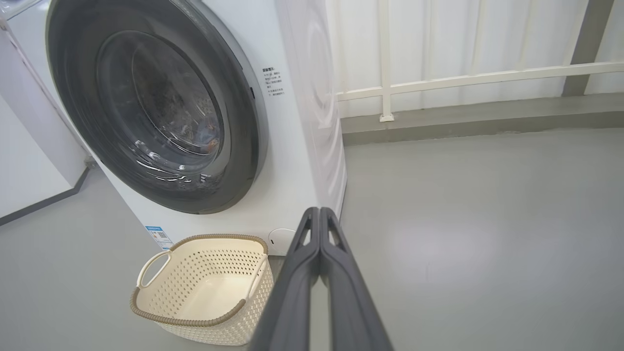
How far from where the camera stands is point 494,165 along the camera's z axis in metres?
0.890

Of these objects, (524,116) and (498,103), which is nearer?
(524,116)

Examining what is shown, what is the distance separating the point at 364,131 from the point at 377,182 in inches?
15.19

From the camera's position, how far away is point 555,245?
0.550 m

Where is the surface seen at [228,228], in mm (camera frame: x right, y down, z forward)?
(-225, 147, 645)

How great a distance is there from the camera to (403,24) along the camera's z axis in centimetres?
108.1

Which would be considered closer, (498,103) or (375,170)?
(375,170)

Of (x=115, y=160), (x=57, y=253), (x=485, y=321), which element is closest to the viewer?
(x=485, y=321)

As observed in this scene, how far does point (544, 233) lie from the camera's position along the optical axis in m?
0.587

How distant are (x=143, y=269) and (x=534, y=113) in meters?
1.557

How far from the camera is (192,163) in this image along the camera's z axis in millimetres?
599

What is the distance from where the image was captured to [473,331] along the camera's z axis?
1.435 ft

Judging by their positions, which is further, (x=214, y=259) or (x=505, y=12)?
(x=505, y=12)

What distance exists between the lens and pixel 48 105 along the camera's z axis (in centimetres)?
130.3

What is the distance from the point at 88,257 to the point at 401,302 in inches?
42.95

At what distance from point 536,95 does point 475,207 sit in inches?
36.08

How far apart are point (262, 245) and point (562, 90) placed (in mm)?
1558

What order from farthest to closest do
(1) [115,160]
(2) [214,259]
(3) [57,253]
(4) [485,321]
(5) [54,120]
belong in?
(5) [54,120]
(3) [57,253]
(2) [214,259]
(1) [115,160]
(4) [485,321]

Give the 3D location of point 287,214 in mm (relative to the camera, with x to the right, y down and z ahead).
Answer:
(-57, 98, 573)

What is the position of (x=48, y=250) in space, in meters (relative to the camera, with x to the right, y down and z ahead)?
(-1.106, 0.324, 0.950)

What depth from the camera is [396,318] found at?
486 mm

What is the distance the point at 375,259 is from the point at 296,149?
0.368m

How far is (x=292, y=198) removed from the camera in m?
0.540
